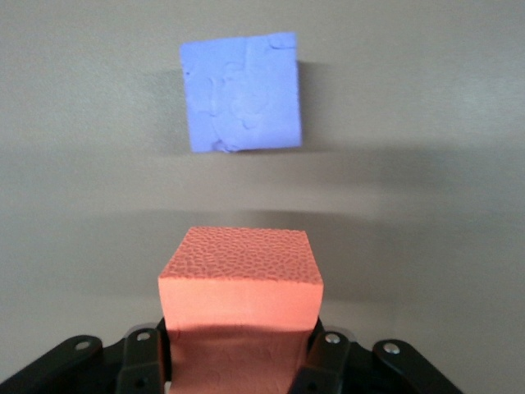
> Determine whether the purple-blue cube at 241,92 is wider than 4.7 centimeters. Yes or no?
yes
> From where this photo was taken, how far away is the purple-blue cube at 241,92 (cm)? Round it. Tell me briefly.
About 17 centimeters from the camera.
